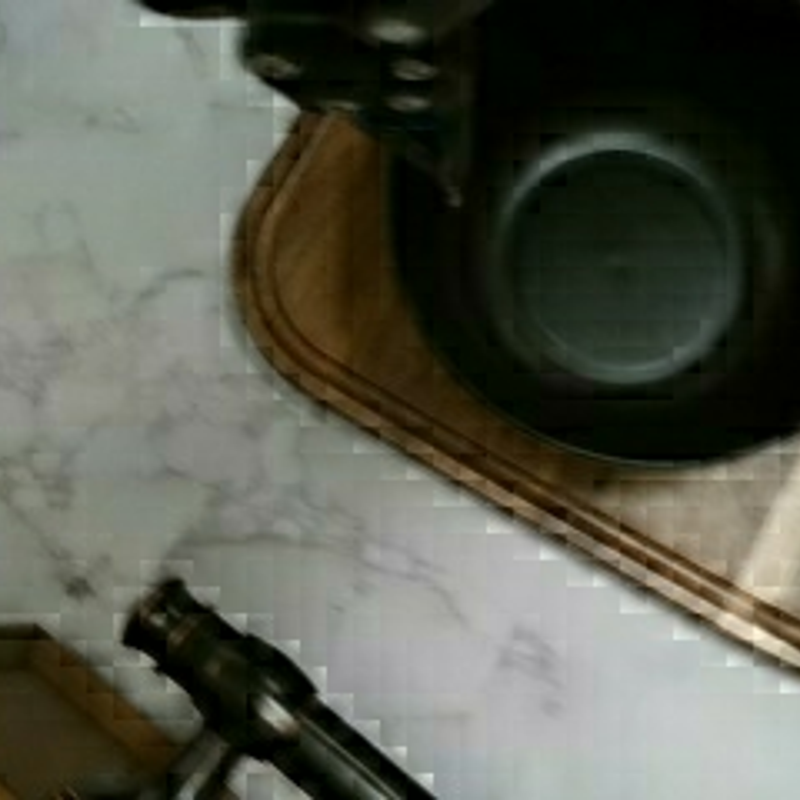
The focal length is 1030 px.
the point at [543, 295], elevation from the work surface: 0.018 meters
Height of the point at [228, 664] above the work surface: 0.086 meters
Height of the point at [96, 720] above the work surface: 0.022 meters
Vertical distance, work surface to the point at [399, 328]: 0.016 meters
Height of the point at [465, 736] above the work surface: 0.000 meters
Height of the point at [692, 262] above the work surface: 0.018 meters
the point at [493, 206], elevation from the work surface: 0.025 meters
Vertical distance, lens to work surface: 0.387 meters
